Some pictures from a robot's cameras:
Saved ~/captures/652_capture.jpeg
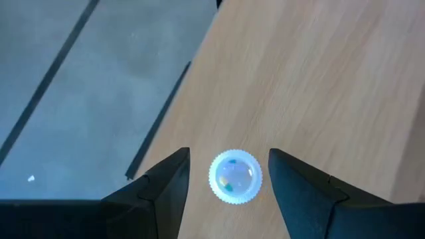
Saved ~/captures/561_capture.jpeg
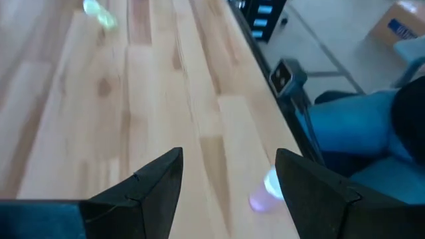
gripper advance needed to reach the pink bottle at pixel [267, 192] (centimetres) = 7
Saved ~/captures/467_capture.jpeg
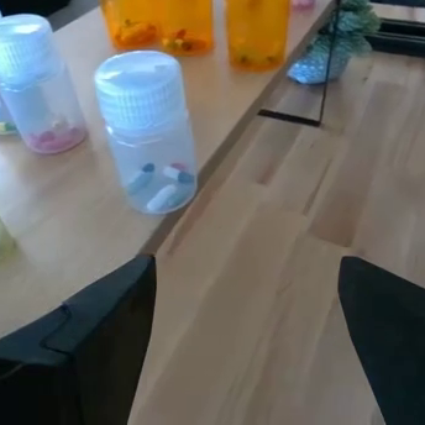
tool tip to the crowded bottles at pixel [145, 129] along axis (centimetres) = 5
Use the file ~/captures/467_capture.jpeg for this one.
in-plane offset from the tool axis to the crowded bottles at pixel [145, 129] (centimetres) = left 4, up 3
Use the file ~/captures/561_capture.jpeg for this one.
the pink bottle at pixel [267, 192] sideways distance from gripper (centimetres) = right 4
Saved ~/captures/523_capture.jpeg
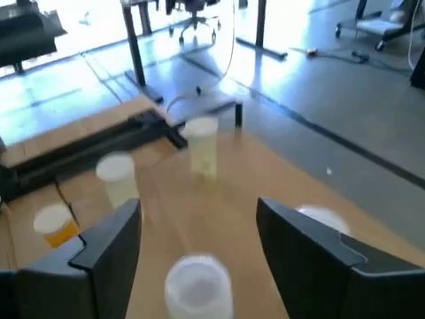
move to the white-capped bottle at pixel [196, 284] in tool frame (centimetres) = left 0, down 5, forward 1
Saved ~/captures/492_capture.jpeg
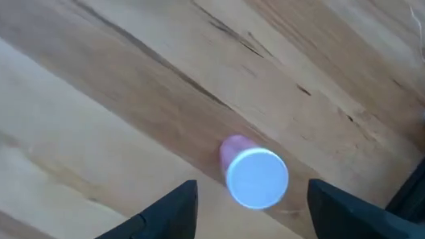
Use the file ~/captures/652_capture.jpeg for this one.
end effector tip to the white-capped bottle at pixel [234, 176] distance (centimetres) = 8
